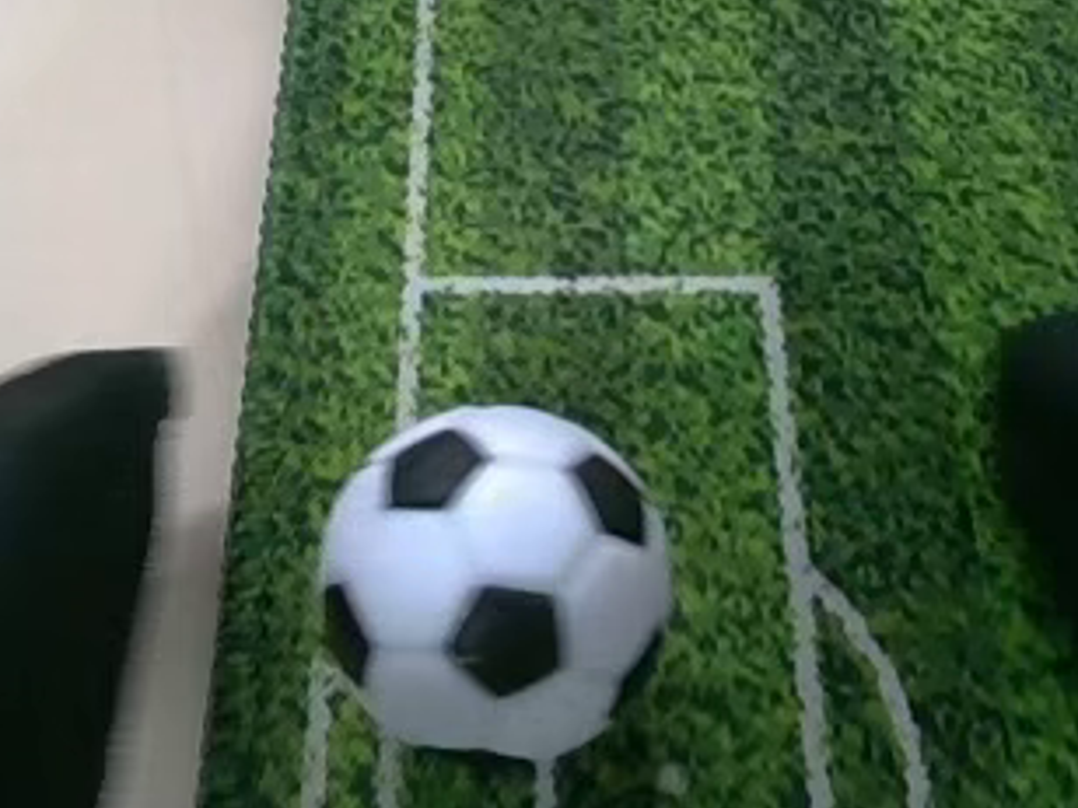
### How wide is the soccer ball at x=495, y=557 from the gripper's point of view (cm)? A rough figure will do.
2 cm

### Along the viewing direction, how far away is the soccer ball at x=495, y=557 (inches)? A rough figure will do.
3 in

